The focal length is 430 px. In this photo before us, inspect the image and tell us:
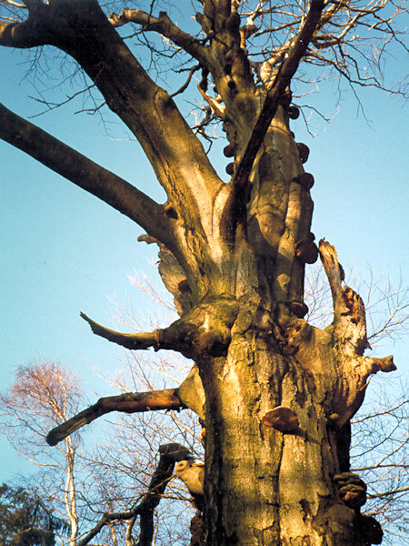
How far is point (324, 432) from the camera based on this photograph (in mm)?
2162

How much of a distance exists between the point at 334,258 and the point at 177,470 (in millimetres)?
1766

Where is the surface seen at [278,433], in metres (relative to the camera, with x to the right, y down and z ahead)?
(0.35, 0.76, 2.04)

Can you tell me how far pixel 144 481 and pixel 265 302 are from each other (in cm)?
336

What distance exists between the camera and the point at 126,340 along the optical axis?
8.04ft

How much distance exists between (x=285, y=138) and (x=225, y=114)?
659 millimetres

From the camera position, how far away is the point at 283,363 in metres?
2.32

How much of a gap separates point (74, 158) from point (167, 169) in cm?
66

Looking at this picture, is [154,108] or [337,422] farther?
[154,108]

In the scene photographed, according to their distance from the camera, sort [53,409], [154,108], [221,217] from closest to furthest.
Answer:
[221,217]
[154,108]
[53,409]

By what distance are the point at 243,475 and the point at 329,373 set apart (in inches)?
30.8

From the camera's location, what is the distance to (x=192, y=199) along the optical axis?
118 inches

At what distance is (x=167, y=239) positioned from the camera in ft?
9.80

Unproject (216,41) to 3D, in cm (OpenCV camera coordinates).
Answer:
(12, -227, 421)

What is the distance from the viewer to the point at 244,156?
2486 millimetres

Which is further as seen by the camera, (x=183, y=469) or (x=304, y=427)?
(x=183, y=469)

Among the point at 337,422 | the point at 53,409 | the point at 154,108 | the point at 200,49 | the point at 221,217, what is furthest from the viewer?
the point at 53,409

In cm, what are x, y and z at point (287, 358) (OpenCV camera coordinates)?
(47, 49, 243)

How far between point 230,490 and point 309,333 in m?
1.00

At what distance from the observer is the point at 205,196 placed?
9.80 feet

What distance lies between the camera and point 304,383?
232cm

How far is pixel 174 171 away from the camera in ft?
10.3

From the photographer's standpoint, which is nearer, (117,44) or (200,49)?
(117,44)
